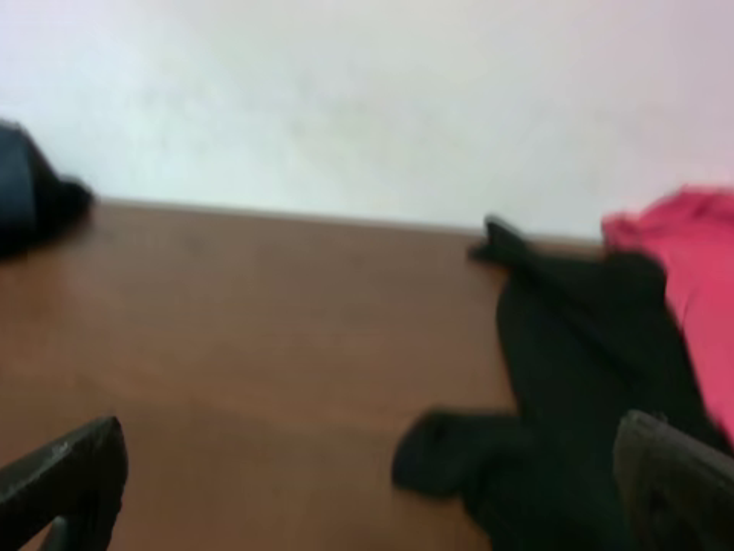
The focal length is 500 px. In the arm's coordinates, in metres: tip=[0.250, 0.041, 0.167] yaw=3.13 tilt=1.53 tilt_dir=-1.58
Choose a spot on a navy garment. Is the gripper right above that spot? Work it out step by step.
Navy garment: pixel (589, 334)
Going straight down, the gripper lands: below the picture
Offset right in the picture ≈ 0.178 m
Offset up in the picture ≈ 0.272 m
Picture right, in the arm's axes = (cos(yaw), sin(yaw)) = (cos(3.13), sin(3.13)) = (-1.000, 0.012)
Picture up, in the arm's axes = (-sin(yaw), cos(yaw)) = (-0.012, -1.000)
Move = offset right × picture right + offset up × picture up = 0.178 × (-1.000, 0.012) + 0.272 × (-0.012, -1.000) = (-0.181, -0.270) m
Goal = tip + move = (0.250, 0.041) + (-0.181, -0.270) = (0.069, -0.229) m
Distance to move = √((-0.181)² + (-0.270)²) = 0.325 m
Lined up (within 0.02 m)? 0.325 ≥ 0.02, so no
